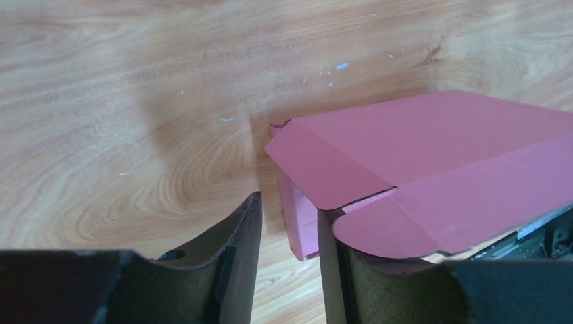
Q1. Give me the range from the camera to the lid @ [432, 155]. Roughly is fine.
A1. Close to 108 mm.

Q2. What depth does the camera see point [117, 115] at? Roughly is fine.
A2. Approximately 143 mm.

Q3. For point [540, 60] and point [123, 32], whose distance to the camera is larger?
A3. Probably point [540, 60].

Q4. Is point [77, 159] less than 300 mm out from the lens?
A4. yep

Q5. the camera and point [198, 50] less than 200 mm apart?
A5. yep

